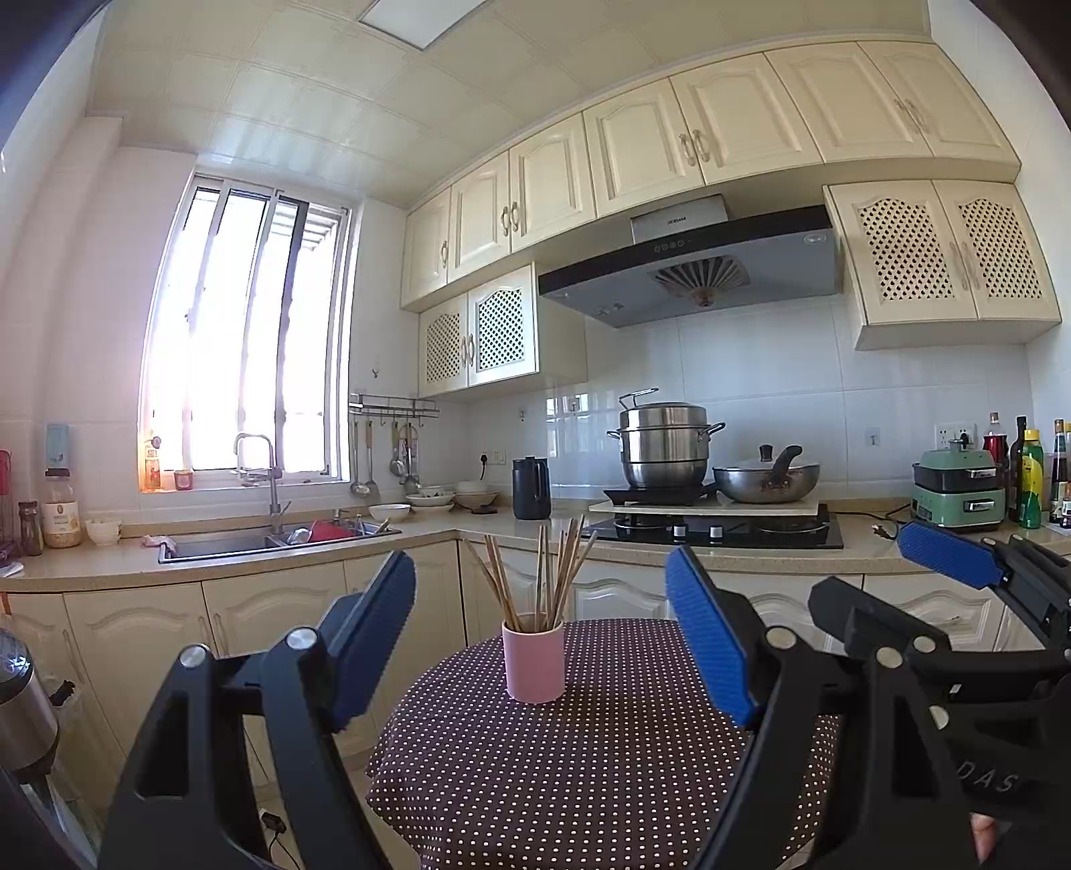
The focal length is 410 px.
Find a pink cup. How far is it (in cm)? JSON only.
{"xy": [533, 656], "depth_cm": 47.7}
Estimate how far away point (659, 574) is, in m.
0.931
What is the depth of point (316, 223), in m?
1.609
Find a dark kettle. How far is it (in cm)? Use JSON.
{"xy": [529, 472], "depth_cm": 152.2}
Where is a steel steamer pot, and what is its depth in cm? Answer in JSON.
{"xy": [663, 439], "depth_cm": 114.3}
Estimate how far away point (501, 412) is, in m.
2.057
